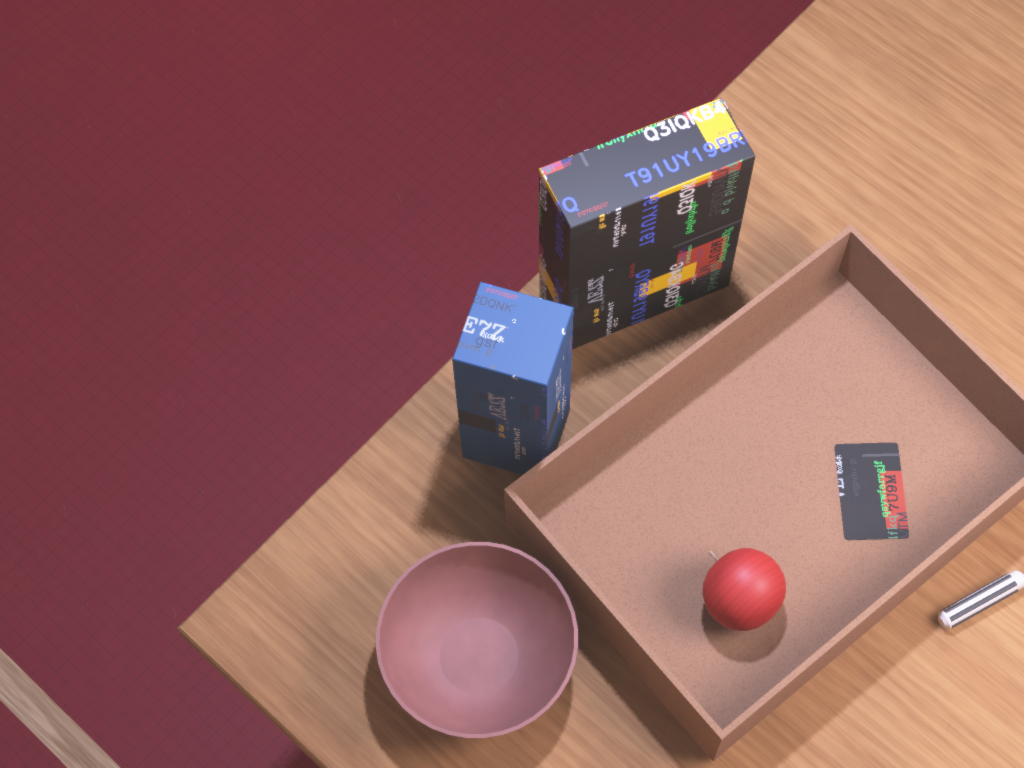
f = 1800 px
Give an estimate of the distance between the card at [871, 491] and the point at [353, 175].
[A] 0.54m
[B] 1.06m
Answer: B
What depth does the camera see the box at [643, 220] at?
[A] 2.06m
[B] 1.41m
Answer: B
Estimate depth: the card at [871, 491].
[A] 0.52m
[B] 1.51m
[C] 0.88m
Answer: B
What's the range from the camera to the screwdriver at [981, 599]?
[A] 1.46m
[B] 11.53m
[C] 2.90m
[D] 5.78m
Answer: A
distance camera the point at [730, 346]
[A] 0.27m
[B] 0.48m
[C] 1.55m
[D] 0.86m
Answer: C
how far away is the point at [587, 20] from the camera in this shot
[A] 2.46m
[B] 1.71m
Answer: A
